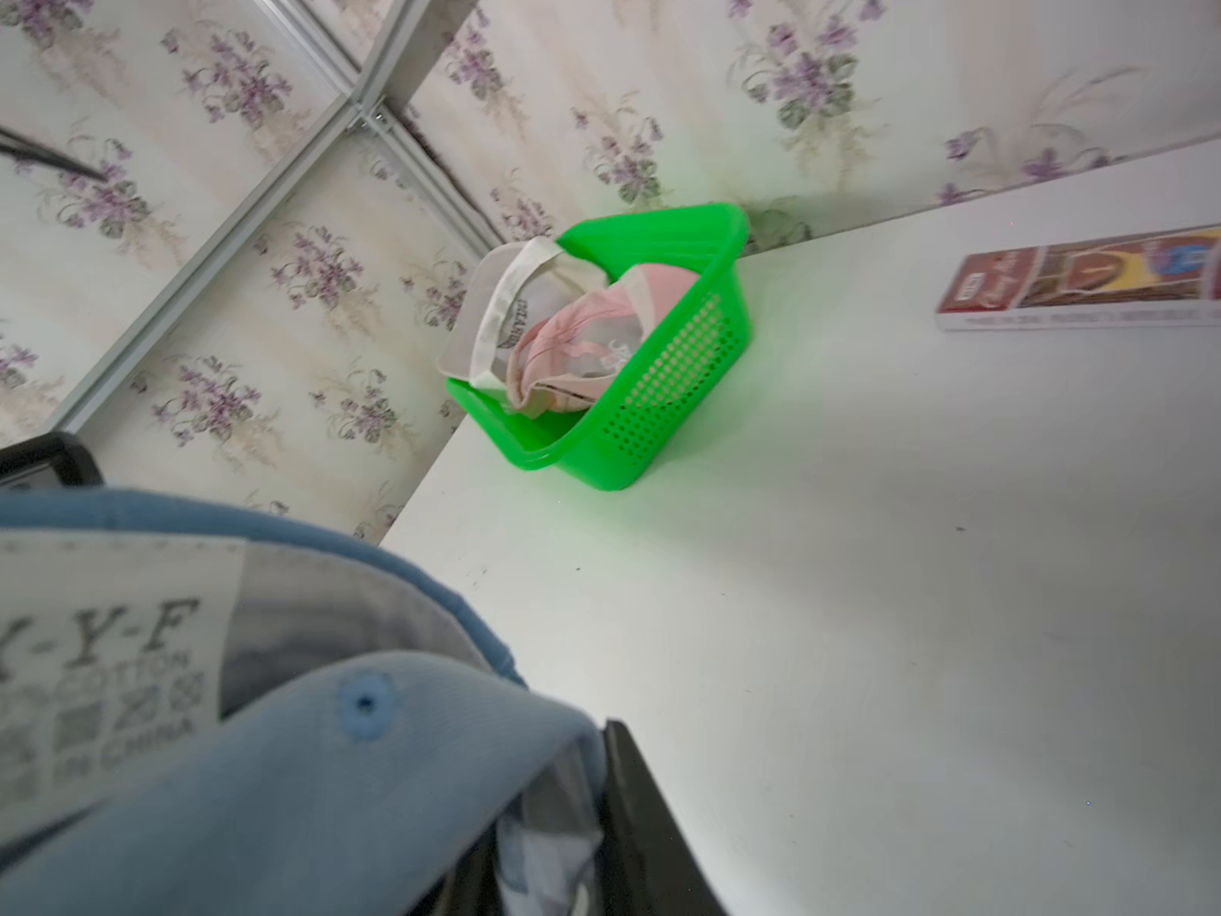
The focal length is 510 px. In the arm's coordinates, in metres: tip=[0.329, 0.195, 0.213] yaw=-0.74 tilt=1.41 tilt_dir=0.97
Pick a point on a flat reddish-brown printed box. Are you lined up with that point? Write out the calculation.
Flat reddish-brown printed box: at (1096, 278)
Spot straight below the gripper: (537, 748)
Gap right in the picture ~ 0.223 m
Gap up in the picture ~ 0.226 m
Picture right, in the arm's axes = (cos(yaw), sin(yaw)) = (cos(-0.74), sin(-0.74)) = (0.738, -0.674)
Picture up, in the arm's axes = (-sin(yaw), cos(yaw)) = (0.674, 0.738)
Move = gap right * picture right + gap up * picture up = 0.223 * (0.738, -0.674) + 0.226 * (0.674, 0.738) = (0.317, 0.016) m
Target = tip + move = (0.329, 0.195) + (0.317, 0.016) = (0.646, 0.211) m
Length of the move = sqrt(0.317**2 + 0.016**2) = 0.317 m
Lined up (within 0.02 m)? 0.317 >= 0.02, so no
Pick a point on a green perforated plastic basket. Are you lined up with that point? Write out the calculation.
Green perforated plastic basket: at (684, 379)
Spot straight below the gripper: (537, 748)
Gap right in the picture ~ 0.011 m
Gap up in the picture ~ 0.326 m
Picture right, in the arm's axes = (cos(yaw), sin(yaw)) = (cos(-0.74), sin(-0.74)) = (0.738, -0.674)
Picture up, in the arm's axes = (-sin(yaw), cos(yaw)) = (0.674, 0.738)
Move = gap right * picture right + gap up * picture up = 0.011 * (0.738, -0.674) + 0.326 * (0.674, 0.738) = (0.228, 0.233) m
Target = tip + move = (0.329, 0.195) + (0.228, 0.233) = (0.557, 0.428) m
Length of the move = sqrt(0.228**2 + 0.233**2) = 0.326 m
Lined up (within 0.02 m)? 0.326 >= 0.02, so no
